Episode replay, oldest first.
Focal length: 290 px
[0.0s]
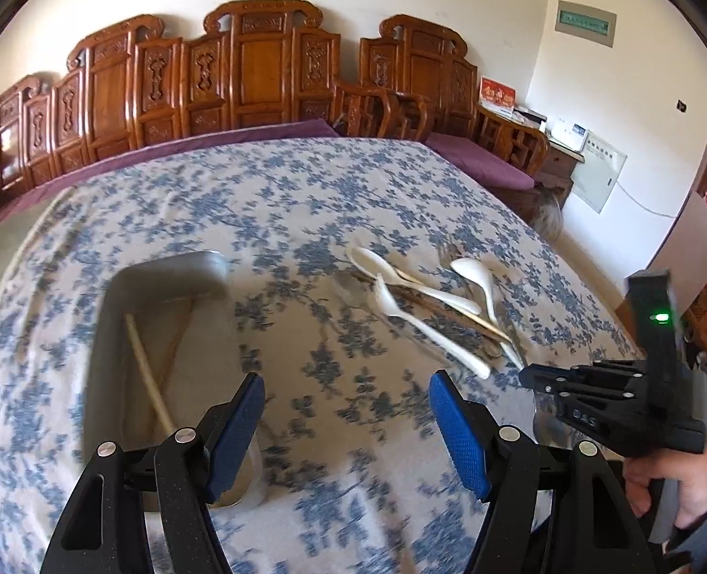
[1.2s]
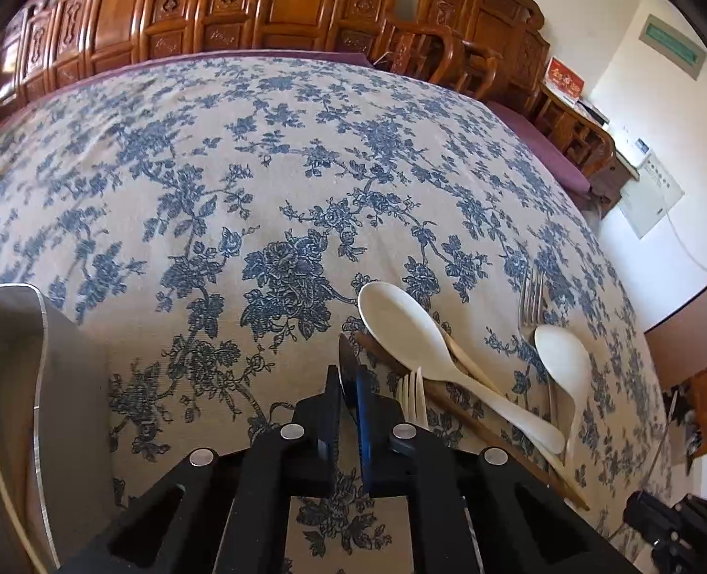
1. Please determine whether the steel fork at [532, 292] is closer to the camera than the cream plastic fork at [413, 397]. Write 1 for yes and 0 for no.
0
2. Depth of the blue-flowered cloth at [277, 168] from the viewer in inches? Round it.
8
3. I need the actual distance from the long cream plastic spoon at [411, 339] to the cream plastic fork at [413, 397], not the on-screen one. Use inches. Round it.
1
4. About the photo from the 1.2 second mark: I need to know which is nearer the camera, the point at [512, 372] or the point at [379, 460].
point at [379, 460]
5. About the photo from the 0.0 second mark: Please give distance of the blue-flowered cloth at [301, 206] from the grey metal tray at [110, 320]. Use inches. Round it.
11
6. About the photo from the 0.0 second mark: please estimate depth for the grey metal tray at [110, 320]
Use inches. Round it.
7
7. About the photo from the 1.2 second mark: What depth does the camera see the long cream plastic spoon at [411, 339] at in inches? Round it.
6
